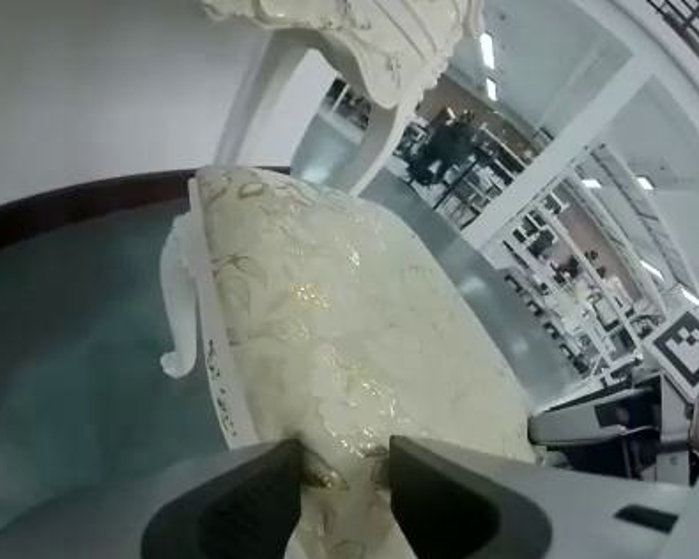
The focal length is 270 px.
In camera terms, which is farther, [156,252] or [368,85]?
[156,252]

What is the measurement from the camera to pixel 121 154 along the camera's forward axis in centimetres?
53.8

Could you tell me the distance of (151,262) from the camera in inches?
23.95

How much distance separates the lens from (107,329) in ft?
1.468

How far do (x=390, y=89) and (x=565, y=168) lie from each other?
276.1 centimetres

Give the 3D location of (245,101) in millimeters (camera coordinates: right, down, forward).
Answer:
(-279, -491, 644)

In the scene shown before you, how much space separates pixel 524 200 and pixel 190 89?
9.322ft

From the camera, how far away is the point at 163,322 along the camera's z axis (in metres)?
0.538

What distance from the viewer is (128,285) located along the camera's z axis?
1.756 feet

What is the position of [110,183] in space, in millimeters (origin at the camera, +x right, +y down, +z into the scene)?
(-625, -274, 556)

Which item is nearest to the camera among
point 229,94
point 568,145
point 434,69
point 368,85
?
point 368,85

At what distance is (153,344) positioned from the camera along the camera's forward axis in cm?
49.5

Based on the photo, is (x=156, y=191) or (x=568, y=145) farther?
(x=568, y=145)

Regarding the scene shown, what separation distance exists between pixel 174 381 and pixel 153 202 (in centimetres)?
56.7

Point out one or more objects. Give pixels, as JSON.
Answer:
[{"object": "curved white leg", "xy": [174, 308]}, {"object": "stool", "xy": [349, 335]}]

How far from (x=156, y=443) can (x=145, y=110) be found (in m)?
0.748

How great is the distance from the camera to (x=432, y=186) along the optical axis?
136.88 inches

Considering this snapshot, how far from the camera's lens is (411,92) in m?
0.460
